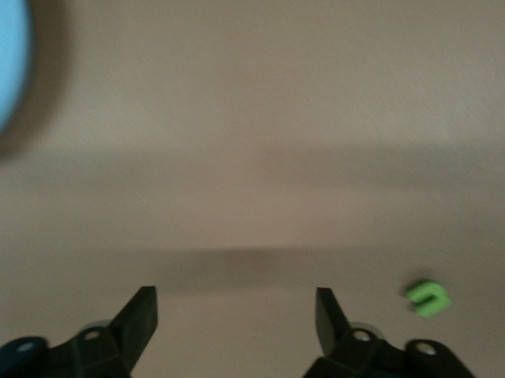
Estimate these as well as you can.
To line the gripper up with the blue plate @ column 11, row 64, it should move 0.140 meters left and 0.139 meters up.
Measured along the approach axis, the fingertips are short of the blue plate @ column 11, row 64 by 0.036 meters.
